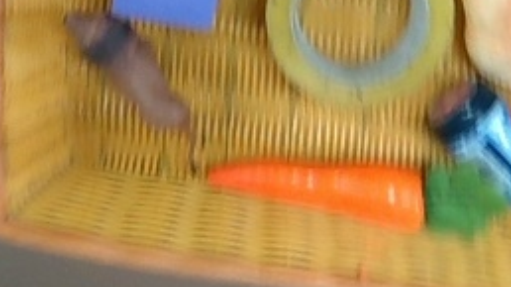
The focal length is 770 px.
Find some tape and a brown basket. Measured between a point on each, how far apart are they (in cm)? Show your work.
Tape: pixel (361, 84), depth ≈ 48.6 cm
Brown basket: pixel (80, 179), depth ≈ 49.7 cm
Gap in the image plane ≈ 19.1 cm
Depth gap = 49.7 - 48.6 = 1.1 cm
Straight-line distance = sqrt(gap in the image plane^2 + depth gap^2) = sqrt(19.1^2 + 1.1^2) = 19.1 cm
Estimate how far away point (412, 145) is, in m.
0.51
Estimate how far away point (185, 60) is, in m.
0.50
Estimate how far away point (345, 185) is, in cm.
48.9
